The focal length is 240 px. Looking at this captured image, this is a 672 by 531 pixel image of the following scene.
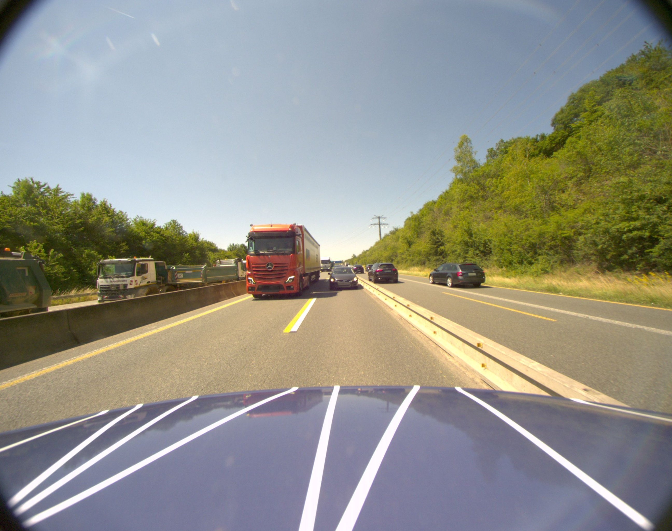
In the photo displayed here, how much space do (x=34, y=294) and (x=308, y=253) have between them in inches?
445

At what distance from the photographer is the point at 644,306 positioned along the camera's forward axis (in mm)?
7425

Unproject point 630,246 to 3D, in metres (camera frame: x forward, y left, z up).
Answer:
(11.11, -13.82, 1.01)

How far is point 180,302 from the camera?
8.94 metres

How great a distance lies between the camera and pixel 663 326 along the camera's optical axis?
545 cm

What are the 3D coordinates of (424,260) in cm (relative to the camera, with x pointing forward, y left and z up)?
(3494, -1287, 115)

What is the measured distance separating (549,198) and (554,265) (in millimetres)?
6586

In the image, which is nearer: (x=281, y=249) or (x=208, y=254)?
(x=281, y=249)

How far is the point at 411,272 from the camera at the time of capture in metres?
32.0

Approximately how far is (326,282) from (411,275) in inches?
477

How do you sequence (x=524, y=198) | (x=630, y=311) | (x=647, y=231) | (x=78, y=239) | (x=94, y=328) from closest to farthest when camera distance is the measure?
1. (x=94, y=328)
2. (x=630, y=311)
3. (x=647, y=231)
4. (x=524, y=198)
5. (x=78, y=239)

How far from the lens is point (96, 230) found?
33.8 meters

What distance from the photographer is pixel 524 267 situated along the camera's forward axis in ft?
51.6

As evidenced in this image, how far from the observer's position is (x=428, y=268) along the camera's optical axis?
32.9m

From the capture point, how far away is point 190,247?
5211 cm

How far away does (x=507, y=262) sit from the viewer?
1739 centimetres

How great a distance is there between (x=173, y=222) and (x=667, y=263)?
6167 centimetres

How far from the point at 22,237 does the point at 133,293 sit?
74.4 feet

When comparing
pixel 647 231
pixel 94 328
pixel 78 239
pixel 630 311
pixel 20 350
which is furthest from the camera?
pixel 78 239

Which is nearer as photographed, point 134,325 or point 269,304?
point 134,325

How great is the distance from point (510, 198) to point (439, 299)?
52.7ft

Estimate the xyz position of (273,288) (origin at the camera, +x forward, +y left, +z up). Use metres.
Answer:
(11.07, 3.00, -0.98)

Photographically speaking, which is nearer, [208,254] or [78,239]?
[78,239]
